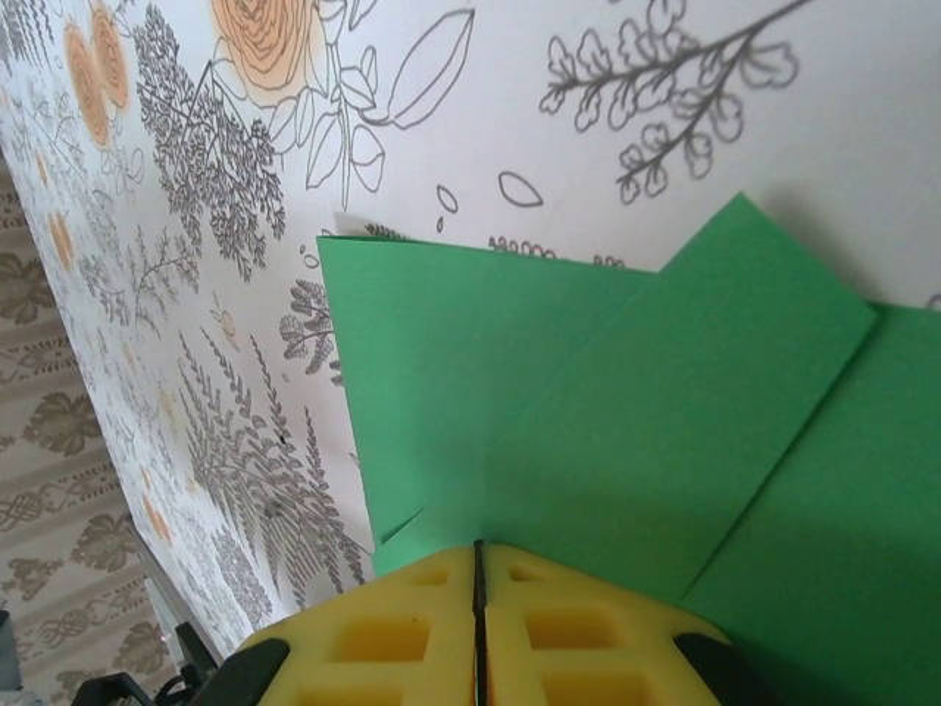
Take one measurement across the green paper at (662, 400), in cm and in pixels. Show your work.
Actual span ≈ 2.2 cm
Edges: (586, 346), (766, 475)
Span in the image = √((766 − 586)² + (475 − 346)²) = 221 px
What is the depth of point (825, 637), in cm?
5.5
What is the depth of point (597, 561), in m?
0.074
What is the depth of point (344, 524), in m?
0.140
